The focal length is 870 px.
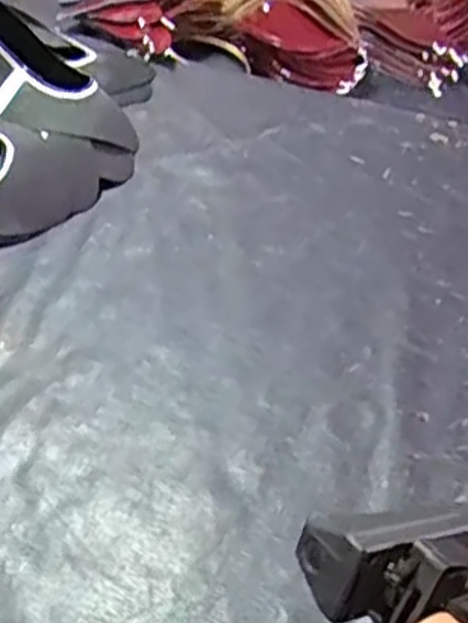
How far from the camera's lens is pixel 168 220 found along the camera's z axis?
91.4 centimetres

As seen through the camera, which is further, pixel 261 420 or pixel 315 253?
pixel 315 253

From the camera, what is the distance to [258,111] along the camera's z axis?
1.054 meters

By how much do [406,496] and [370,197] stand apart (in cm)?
37.5

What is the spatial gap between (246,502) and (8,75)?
54.6cm

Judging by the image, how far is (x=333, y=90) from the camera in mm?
1134

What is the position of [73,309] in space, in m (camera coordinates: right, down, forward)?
(-0.150, -0.001, 0.812)

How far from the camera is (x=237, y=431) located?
70.3cm

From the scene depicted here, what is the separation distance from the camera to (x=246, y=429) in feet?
2.310

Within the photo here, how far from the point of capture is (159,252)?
877 mm

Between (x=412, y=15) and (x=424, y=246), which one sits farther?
(x=412, y=15)

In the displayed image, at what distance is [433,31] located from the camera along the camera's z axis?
48.06 inches

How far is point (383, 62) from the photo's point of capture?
117.8 cm

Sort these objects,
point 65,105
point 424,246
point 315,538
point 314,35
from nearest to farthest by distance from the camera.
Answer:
point 315,538 → point 424,246 → point 65,105 → point 314,35

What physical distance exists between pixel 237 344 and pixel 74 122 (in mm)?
346

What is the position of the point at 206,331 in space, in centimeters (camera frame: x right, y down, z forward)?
(-2.5, 1.8, 79.6)

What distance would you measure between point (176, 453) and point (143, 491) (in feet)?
0.138

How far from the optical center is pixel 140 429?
71.2 cm

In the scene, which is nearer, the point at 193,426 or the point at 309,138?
the point at 193,426

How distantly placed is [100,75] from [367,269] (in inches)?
16.27

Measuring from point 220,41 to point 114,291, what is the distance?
551mm

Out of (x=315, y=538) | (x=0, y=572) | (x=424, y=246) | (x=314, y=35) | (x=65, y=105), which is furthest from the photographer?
(x=314, y=35)

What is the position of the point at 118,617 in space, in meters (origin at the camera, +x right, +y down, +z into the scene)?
(-0.078, 0.206, 0.587)
